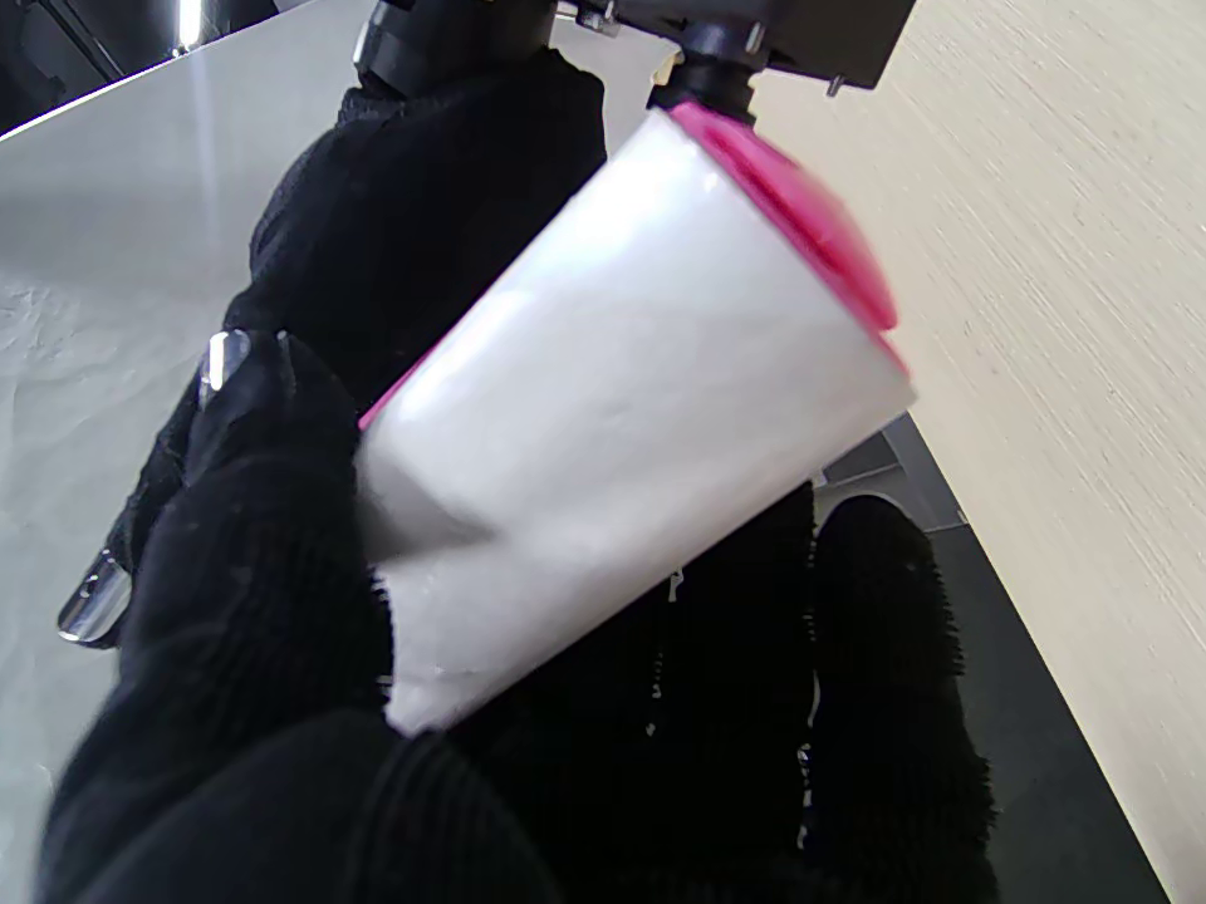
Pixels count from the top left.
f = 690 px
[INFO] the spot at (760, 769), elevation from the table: 0.22m
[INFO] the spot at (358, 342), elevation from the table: 0.27m
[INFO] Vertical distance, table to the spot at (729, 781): 0.22m
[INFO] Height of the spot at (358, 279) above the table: 0.26m
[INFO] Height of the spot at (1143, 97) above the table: 0.00m
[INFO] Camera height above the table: 0.23m
